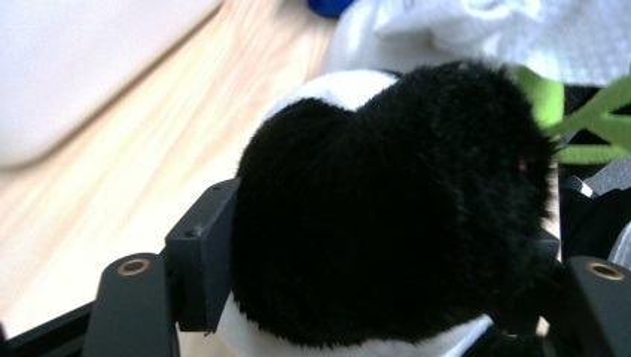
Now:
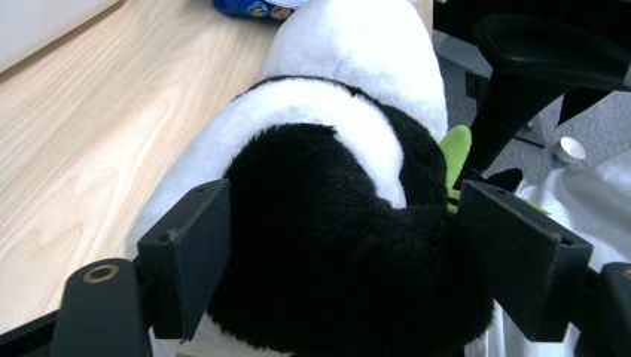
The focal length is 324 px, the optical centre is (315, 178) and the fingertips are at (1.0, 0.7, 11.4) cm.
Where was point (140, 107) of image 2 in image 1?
[242, 126]
